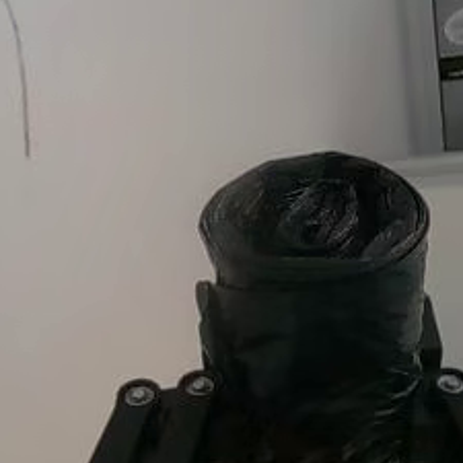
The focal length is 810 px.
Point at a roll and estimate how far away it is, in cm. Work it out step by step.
Location: (315, 305)
Endpoints: (202, 321), (422, 321)
Size in pixels = 422 - 202 = 220 px
Physical size ≈ 4.2 cm
Depth = focal length · physical size / size in pixels = 810 · 4.2 / 220 = 15.5 cm
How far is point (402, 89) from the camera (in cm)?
110.9
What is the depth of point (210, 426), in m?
0.156
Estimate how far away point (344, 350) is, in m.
0.148
